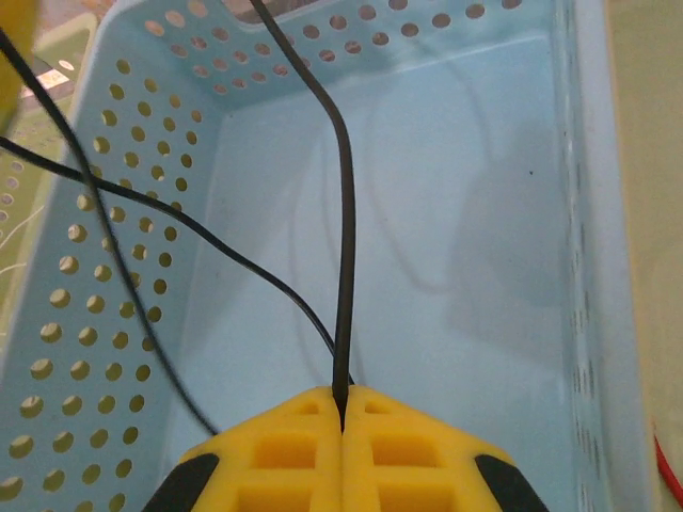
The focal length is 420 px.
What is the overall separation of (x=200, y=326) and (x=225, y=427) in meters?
0.06

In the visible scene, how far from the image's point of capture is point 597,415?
0.08m

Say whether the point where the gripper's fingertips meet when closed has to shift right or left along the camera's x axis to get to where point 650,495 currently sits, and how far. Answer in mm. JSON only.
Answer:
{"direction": "right", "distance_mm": 49}

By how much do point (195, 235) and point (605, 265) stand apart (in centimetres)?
21.6

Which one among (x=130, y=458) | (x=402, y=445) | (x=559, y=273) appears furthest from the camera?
(x=130, y=458)

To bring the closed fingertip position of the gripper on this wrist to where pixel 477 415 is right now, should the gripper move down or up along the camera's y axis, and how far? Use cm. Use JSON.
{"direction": "down", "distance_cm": 2.5}

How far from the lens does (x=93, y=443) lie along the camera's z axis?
7.40 inches

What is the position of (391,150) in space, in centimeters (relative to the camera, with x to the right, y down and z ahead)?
(2.2, -4.9, 20.1)

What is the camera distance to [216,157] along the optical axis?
258 mm

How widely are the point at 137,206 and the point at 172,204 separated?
0.070 feet

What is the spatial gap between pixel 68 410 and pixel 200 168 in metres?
0.14

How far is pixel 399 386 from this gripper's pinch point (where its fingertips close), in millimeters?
81

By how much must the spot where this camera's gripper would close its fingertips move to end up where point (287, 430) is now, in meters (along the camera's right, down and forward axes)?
(-0.010, -0.004, -0.021)

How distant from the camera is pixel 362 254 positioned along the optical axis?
0.19m

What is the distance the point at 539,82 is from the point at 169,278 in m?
0.20

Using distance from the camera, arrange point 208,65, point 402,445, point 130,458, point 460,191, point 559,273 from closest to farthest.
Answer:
point 402,445, point 559,273, point 460,191, point 130,458, point 208,65

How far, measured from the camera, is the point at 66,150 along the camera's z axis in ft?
0.61

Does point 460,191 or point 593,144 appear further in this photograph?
point 460,191

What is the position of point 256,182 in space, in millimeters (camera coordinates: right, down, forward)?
(-51, -40, 237)

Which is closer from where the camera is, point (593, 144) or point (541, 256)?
point (593, 144)

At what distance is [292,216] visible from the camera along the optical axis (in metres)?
0.22

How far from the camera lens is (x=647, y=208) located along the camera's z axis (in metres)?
0.15

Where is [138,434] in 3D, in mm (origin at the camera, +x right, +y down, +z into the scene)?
(-104, 91, 207)

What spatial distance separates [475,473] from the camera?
6.0cm

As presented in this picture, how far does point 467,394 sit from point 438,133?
11.4cm

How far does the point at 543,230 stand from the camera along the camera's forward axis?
0.524ft
